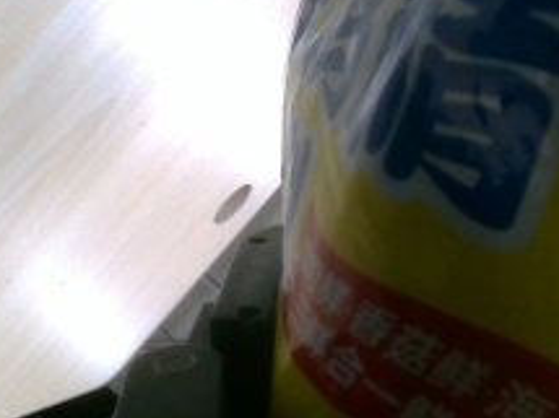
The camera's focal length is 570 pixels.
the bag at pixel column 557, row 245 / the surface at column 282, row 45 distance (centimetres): 37.0
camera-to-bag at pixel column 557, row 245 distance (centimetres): 4.9
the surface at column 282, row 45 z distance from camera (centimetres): 39.9
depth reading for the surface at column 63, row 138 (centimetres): 28.8
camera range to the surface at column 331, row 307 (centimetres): 6.3
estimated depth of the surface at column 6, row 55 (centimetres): 22.5
